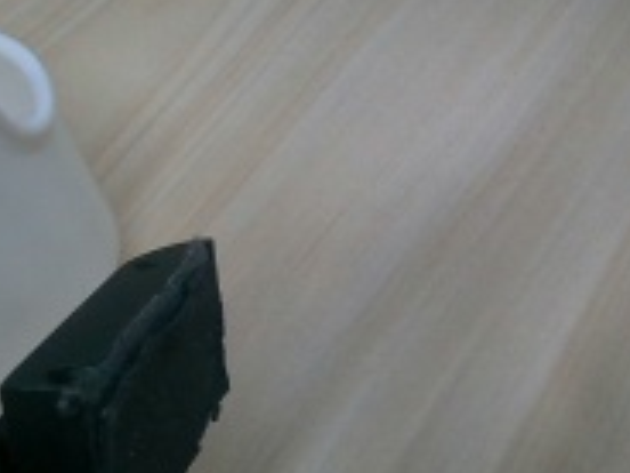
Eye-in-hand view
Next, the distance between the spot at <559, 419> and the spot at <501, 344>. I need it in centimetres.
1.9 centimetres.
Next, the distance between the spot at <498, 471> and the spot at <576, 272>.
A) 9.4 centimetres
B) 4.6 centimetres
B)
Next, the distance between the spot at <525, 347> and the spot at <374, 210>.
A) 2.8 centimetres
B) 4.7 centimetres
B)
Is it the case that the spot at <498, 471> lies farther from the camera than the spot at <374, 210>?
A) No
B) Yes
A)
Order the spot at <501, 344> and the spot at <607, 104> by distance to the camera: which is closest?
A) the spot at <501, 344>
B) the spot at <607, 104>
A)
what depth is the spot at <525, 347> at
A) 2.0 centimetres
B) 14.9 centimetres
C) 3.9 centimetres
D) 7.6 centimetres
B)
